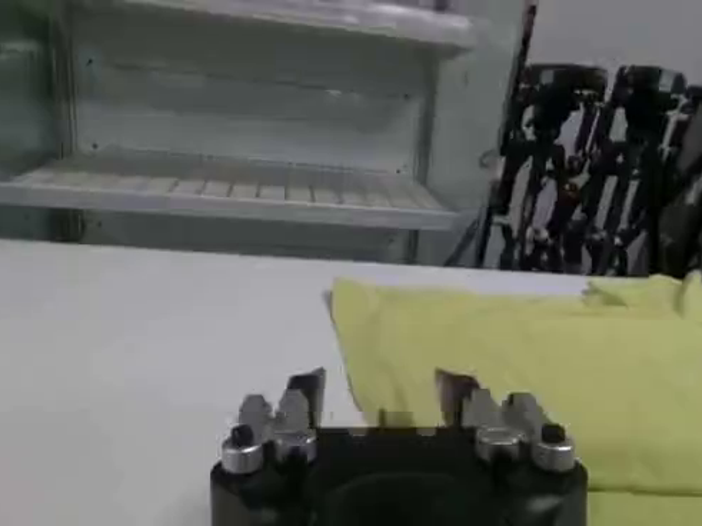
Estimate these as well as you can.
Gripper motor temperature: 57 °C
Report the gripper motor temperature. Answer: 57 °C
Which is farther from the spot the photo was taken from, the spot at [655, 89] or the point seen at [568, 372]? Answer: spot at [655, 89]
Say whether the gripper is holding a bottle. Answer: No, it isn't.
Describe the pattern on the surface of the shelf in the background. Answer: The shelf surface has a row of parallel slats or lines running from front to back.
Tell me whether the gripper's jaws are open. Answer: Yes, they're open.
